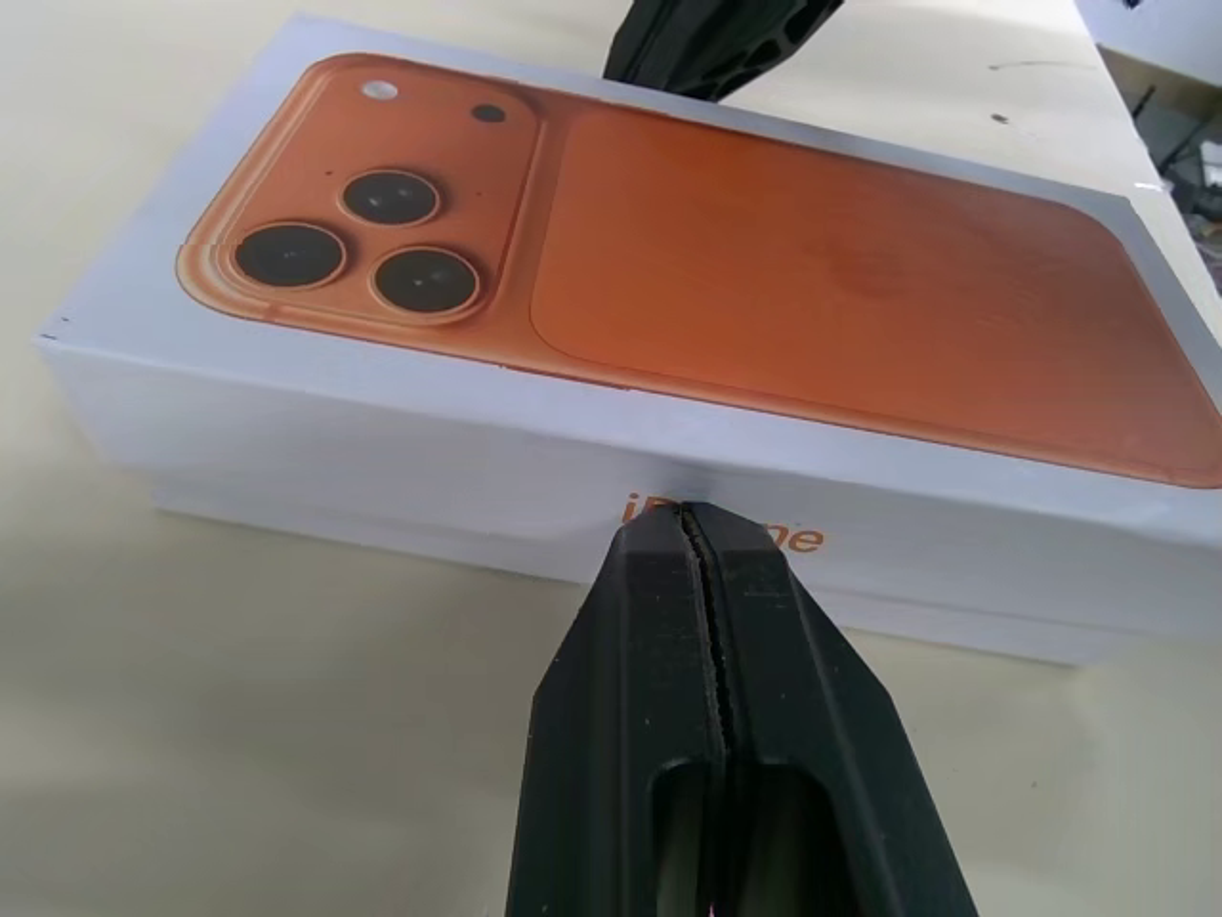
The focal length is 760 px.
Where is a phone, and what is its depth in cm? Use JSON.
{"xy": [413, 205], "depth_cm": 11.0}
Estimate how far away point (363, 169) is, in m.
0.113
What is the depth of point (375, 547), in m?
0.120
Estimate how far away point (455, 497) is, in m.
0.102
